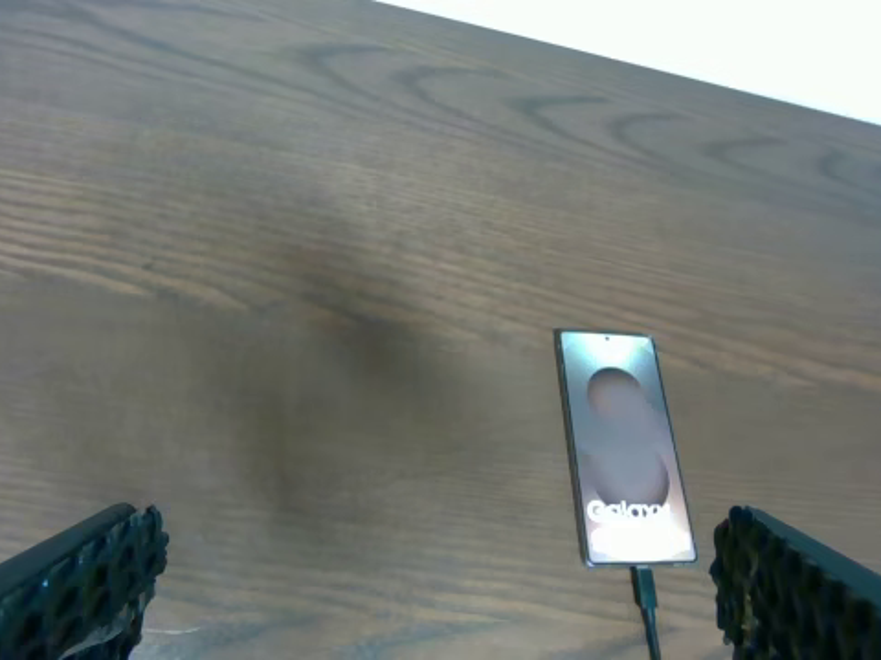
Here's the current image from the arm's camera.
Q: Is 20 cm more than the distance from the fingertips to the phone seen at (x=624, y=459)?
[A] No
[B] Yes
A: A
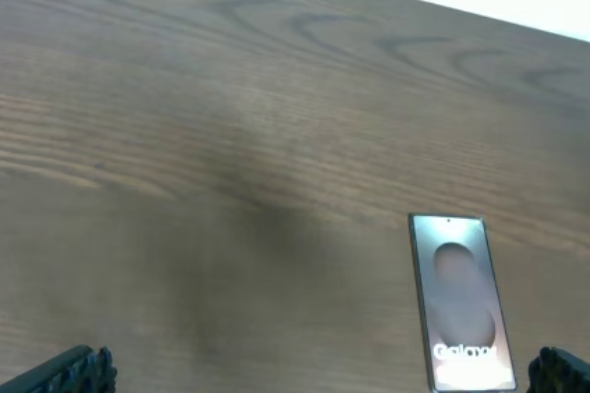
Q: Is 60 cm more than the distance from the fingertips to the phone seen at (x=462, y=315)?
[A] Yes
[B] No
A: A
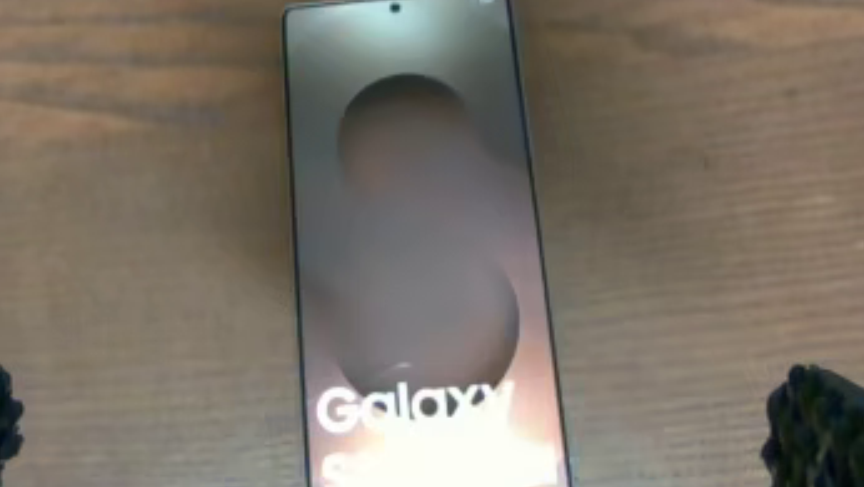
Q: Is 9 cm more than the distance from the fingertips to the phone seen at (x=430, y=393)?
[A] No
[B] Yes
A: A
